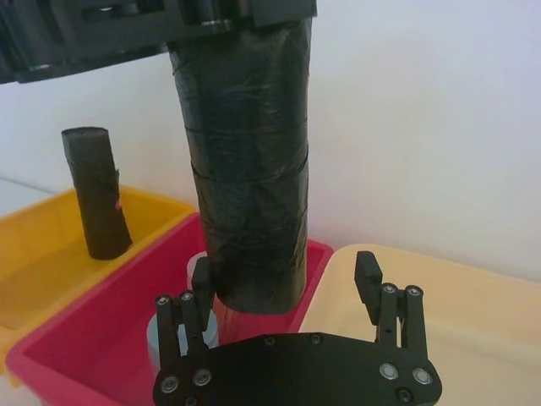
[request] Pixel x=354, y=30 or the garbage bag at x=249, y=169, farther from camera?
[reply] Pixel x=354, y=30.
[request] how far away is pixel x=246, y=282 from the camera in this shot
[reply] Approx. 15.3 centimeters.
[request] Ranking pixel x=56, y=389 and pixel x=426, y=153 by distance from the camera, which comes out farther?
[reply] Pixel x=426, y=153.
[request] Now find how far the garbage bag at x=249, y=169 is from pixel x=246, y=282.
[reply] Approx. 6.3 centimeters.
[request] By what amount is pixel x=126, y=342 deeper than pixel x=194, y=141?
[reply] Approx. 20.4 centimeters.
